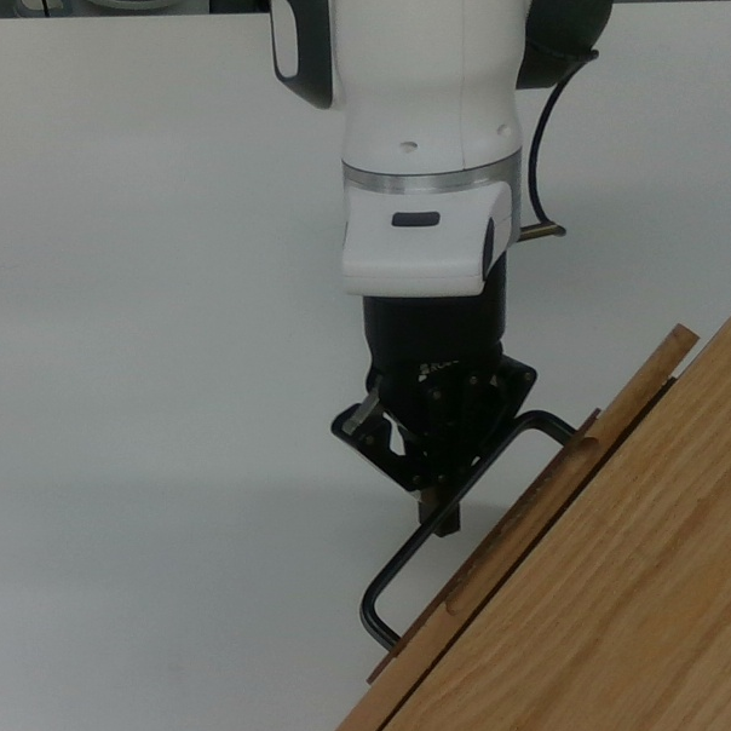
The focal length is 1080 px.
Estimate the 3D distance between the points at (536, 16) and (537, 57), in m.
0.024
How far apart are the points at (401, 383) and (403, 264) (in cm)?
10.8
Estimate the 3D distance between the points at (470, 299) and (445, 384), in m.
0.063
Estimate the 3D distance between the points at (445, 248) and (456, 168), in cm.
4.7
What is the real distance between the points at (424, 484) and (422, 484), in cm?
0.1
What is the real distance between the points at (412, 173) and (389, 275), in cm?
5.5
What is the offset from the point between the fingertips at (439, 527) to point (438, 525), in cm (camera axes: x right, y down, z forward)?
-0.3, -0.2, -1.2
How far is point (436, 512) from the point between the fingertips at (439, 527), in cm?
2.0
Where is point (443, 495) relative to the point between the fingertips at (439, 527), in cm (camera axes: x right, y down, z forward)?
-0.3, -2.1, -2.5
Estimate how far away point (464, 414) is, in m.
0.596
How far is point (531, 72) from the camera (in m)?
0.586
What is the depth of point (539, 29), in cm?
56.1
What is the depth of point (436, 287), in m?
0.480
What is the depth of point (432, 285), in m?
0.480
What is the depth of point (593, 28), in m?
0.573
